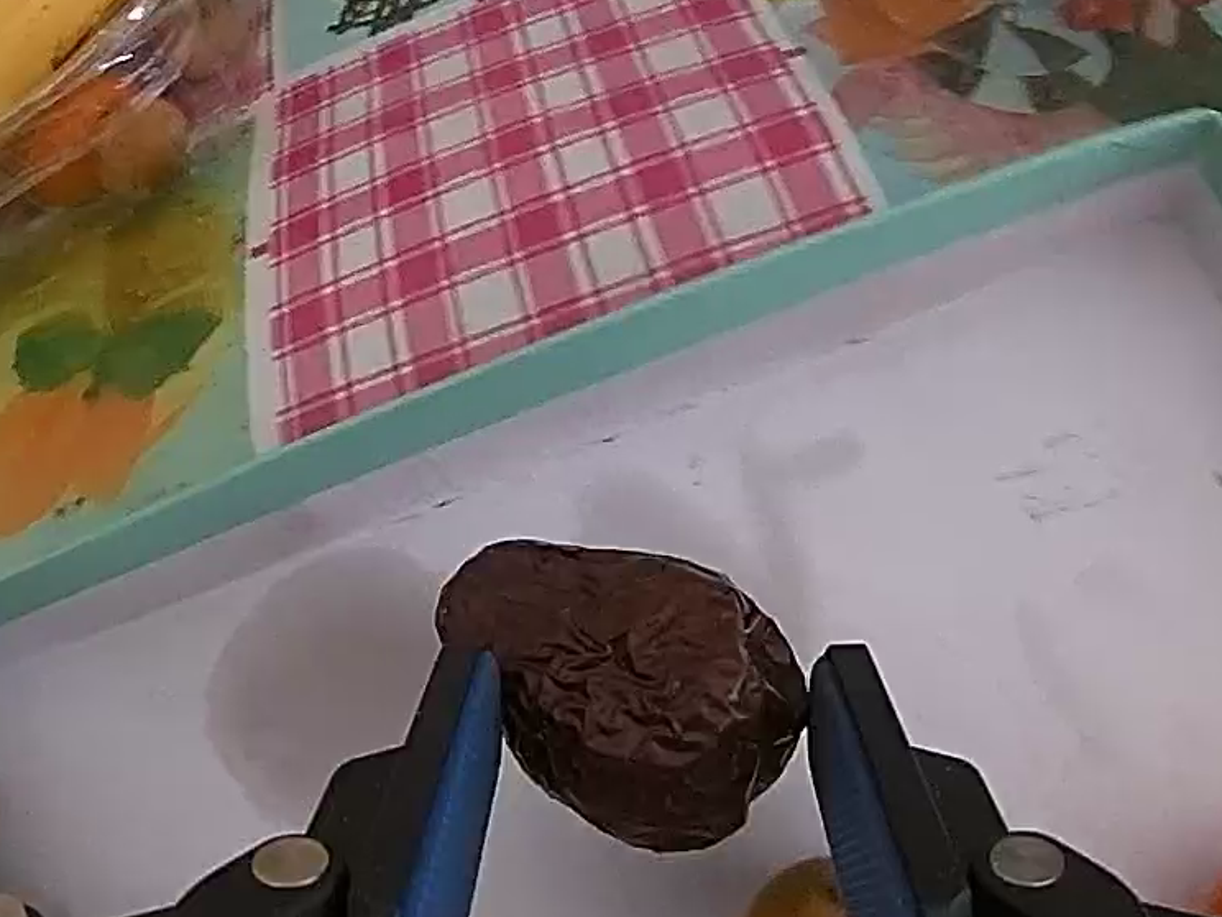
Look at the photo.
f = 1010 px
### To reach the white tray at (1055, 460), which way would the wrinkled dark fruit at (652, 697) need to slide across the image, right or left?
right

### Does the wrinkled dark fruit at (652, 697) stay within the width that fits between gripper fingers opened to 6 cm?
Yes

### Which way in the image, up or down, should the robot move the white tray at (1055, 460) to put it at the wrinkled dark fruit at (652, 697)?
down

